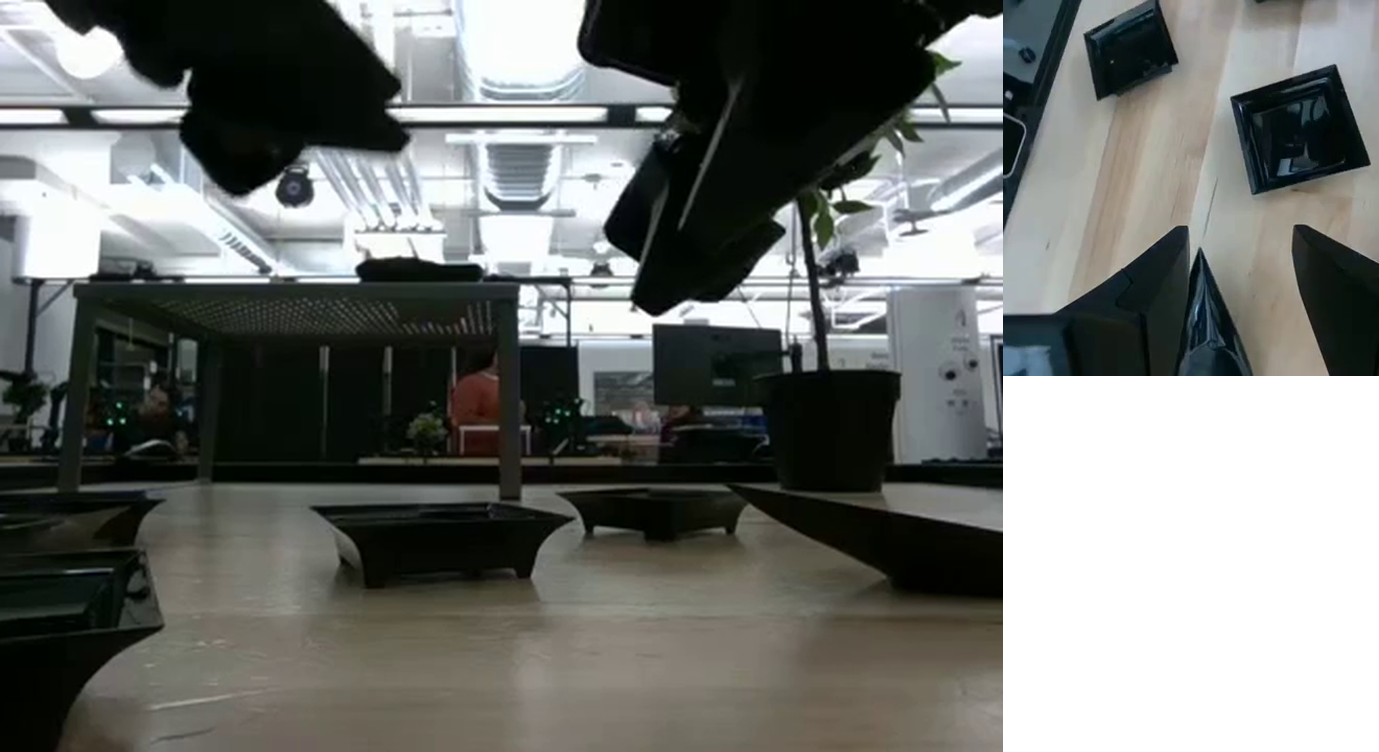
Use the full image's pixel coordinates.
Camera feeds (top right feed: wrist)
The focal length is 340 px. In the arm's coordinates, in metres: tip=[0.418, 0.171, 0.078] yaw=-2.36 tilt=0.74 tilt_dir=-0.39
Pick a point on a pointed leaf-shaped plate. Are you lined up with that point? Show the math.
Pointed leaf-shaped plate: at (1206, 313)
Spot straight below the gripper: (1286, 266)
Gap right in the image ≈ -0.040 m
Gap up in the image ≈ -0.024 m
Image right, in the arm's axes = (cos(yaw), sin(yaw)) = (cos(-2.36), sin(-2.36)) = (-0.710, -0.704)
Image up, in the arm's axes = (-sin(yaw), cos(yaw)) = (0.704, -0.710)
Move = gap right × image right + gap up × image up = -0.040 × (-0.710, -0.704) + (-0.024) × (0.704, -0.710) = (0.012, 0.045) m
Target = tip + move = (0.418, 0.171) + (0.012, 0.045) = (0.430, 0.216) m
Length of the move = √(0.012² + 0.045²) = 0.047 m
Lined up (within 0.02 m)? 0.047 ≥ 0.02, so no
